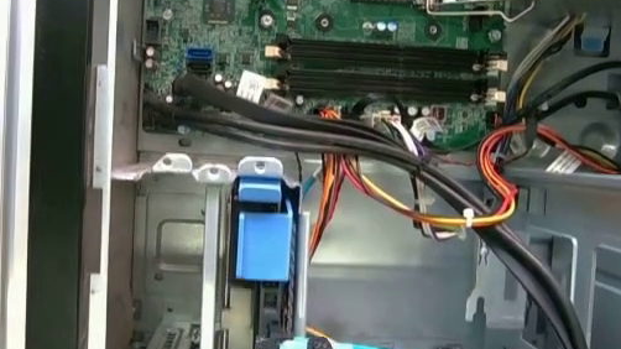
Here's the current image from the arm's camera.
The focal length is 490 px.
the blue bracket z distance from camera: 8 inches
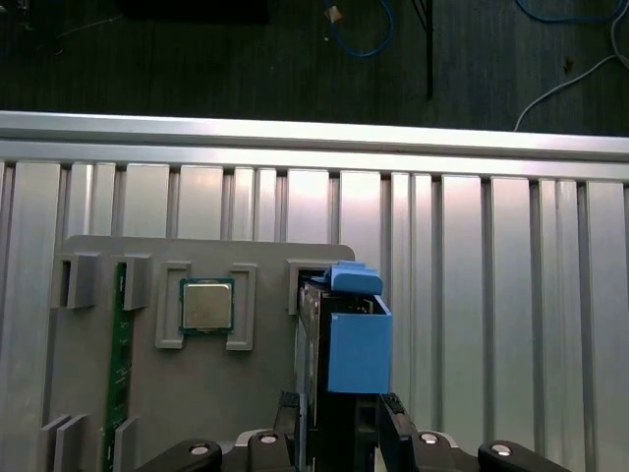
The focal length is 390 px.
the processor chip z distance from camera: 10 inches
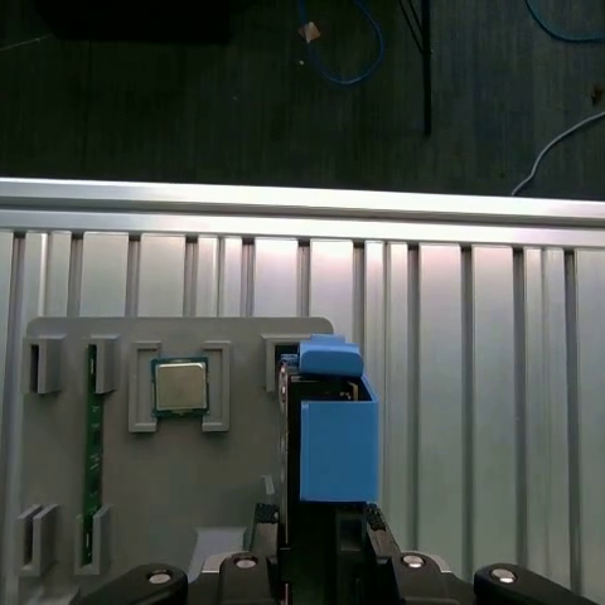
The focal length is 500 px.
the processor chip z distance from camera: 13 inches
